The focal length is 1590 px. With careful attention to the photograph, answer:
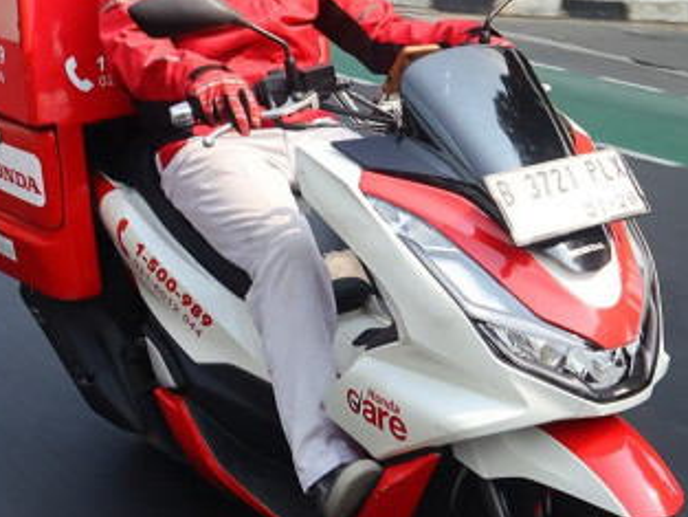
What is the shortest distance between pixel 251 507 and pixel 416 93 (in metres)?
1.11

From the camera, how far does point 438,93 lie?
10.2 ft

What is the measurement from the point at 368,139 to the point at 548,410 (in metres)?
0.73

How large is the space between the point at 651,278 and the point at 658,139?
580 centimetres

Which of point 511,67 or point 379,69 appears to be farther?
point 379,69

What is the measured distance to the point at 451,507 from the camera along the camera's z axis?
3057mm

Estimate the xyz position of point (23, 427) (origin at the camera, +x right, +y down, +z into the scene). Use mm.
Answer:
(-893, 474, 4580)

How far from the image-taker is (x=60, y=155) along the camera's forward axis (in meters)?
4.06

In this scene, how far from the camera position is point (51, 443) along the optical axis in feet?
14.7

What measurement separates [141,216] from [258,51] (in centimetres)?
49

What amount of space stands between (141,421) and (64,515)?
332 mm

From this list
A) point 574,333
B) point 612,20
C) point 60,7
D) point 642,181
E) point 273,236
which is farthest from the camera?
point 612,20

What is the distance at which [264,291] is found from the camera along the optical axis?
3.31 meters

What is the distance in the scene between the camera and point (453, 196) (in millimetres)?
2983

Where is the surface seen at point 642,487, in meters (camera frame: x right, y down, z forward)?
(0.52, 0.40, 2.73)

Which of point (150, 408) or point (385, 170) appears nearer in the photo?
point (385, 170)

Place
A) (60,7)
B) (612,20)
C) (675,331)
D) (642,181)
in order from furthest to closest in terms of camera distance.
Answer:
(612,20), (642,181), (675,331), (60,7)

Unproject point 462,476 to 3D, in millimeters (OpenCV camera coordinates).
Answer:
(226, 414, 3022)

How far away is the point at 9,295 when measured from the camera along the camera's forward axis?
5.69 meters

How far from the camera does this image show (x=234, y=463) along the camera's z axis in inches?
140

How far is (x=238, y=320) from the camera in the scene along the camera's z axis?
3547mm

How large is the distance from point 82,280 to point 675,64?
328 inches

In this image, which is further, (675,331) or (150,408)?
(675,331)
